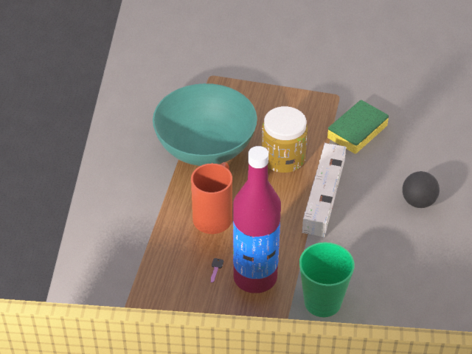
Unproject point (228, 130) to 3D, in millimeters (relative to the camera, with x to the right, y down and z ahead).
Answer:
(-14, -89, 2051)

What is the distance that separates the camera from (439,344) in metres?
1.316

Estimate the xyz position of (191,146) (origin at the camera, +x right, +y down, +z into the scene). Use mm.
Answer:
(-85, -58, 2030)

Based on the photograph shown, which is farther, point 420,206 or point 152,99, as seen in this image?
point 152,99

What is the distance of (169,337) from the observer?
1.353 m

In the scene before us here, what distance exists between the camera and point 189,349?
1.370 m

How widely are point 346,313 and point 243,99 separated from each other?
48.5 centimetres

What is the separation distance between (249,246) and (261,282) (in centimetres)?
9.7

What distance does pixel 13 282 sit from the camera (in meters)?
2.574

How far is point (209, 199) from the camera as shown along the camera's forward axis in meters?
1.819

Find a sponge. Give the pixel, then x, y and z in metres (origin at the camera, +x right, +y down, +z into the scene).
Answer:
(358,126), at (0.234, -0.097, 2.033)

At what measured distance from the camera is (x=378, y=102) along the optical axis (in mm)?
2122

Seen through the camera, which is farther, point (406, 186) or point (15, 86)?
point (15, 86)

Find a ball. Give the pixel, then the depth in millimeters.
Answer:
[420, 189], 1884 millimeters

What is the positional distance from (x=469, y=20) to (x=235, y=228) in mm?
886

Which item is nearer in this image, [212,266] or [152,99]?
[212,266]

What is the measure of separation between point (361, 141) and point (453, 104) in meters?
0.238

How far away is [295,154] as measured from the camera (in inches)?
76.85

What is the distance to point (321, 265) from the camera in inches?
69.66
